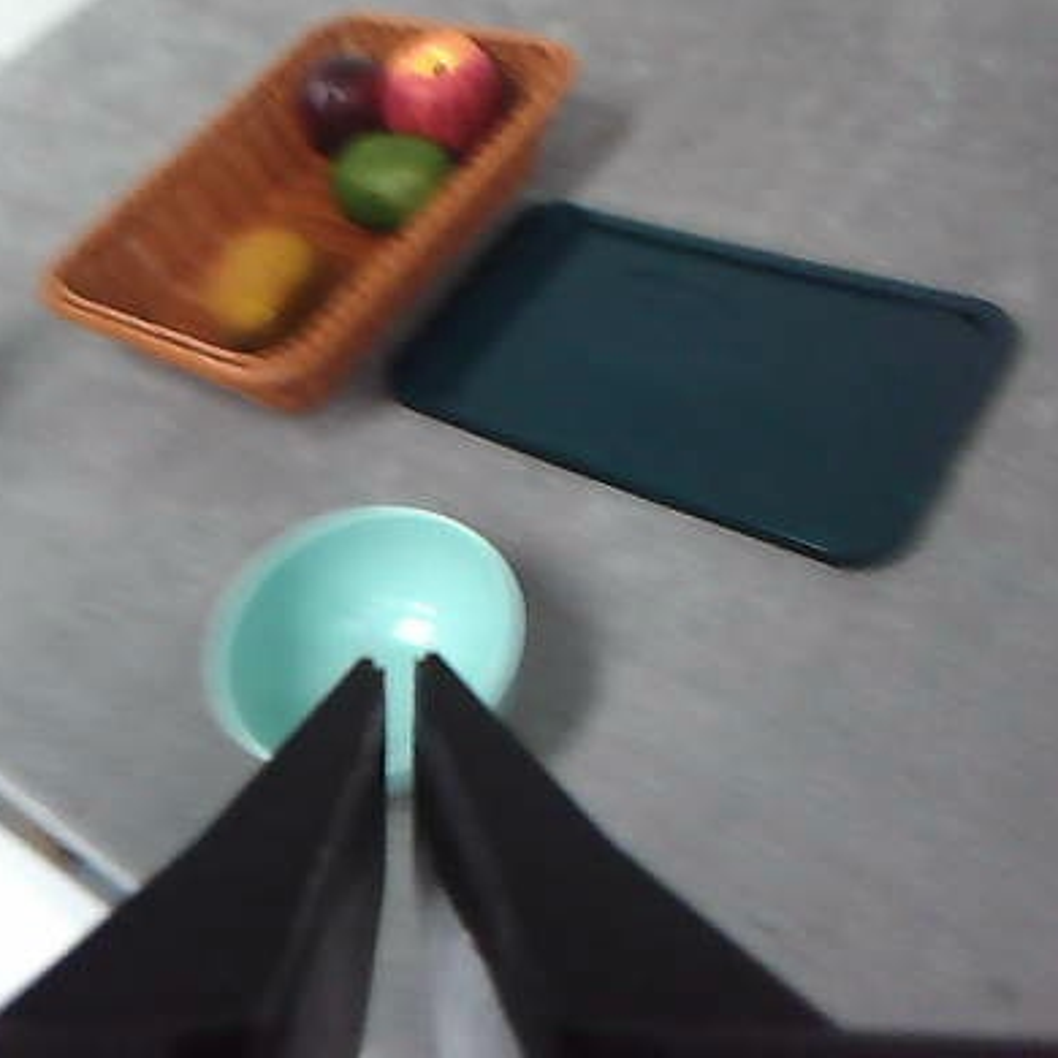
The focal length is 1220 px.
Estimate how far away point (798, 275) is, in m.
0.613
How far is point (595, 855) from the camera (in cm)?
8.4
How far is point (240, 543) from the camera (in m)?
0.587
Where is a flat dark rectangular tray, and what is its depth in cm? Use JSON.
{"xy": [706, 375], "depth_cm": 58.4}
